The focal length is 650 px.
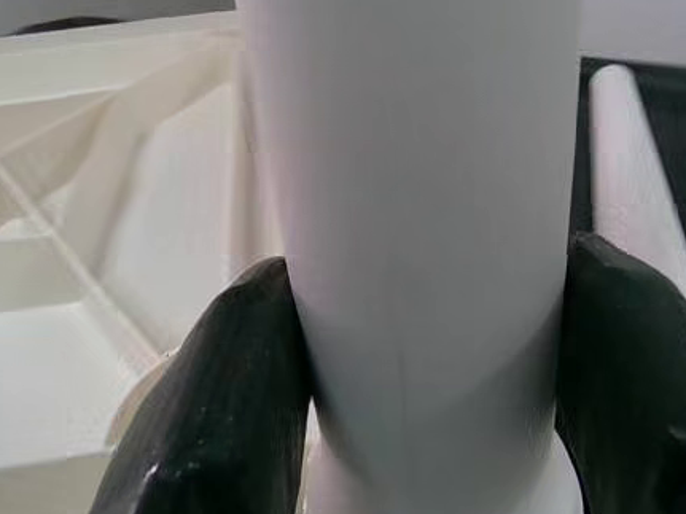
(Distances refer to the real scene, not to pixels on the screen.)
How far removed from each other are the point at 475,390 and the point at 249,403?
2.7 centimetres

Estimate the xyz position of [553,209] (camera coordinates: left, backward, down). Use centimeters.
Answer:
(-2.3, -7.0, -0.5)

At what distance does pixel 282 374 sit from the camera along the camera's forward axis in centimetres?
7.4

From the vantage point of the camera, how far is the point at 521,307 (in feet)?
0.236

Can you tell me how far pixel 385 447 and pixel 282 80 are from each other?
46 mm

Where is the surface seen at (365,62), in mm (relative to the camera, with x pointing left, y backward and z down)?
(-2, -60, -18)

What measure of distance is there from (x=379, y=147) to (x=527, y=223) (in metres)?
0.019

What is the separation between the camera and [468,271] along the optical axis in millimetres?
68

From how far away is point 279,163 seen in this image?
7.0 centimetres

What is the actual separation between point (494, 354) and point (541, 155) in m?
0.023

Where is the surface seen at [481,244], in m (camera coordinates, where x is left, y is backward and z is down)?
(-0.015, -0.067, -0.001)

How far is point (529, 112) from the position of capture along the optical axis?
63 mm

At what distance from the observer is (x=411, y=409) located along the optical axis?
7.6 cm

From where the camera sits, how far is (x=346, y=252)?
0.227 feet

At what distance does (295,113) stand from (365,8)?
13 millimetres

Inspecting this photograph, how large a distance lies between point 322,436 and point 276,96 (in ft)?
0.147

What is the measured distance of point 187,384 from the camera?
6.6 centimetres

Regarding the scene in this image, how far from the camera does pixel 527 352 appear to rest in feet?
0.247
